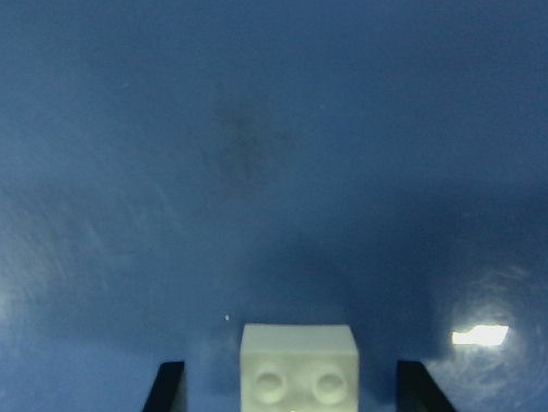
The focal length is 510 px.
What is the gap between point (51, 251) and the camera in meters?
0.178

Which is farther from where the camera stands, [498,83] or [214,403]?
[214,403]

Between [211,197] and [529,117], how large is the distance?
106 mm

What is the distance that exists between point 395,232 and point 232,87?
0.073 m

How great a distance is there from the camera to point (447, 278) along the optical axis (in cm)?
17.3

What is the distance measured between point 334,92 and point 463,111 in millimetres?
42

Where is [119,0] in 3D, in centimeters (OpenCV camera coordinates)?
(-5.1, -6.7, 16.3)

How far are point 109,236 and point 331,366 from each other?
0.284 feet

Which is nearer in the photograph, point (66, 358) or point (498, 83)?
point (498, 83)

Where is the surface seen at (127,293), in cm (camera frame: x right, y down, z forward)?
(-5.2, 3.1, 17.9)

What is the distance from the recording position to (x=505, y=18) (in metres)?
0.159

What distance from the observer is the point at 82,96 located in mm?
168

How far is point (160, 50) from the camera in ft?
0.541

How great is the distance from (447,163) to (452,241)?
0.085 ft

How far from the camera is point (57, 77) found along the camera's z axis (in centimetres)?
16.8

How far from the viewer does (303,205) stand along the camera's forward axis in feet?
0.560

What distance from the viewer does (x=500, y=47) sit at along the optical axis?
160 millimetres

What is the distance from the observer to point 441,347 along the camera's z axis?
177 mm

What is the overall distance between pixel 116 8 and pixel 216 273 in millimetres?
95

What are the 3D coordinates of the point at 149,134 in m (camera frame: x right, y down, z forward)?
(-0.042, -0.024, 0.169)
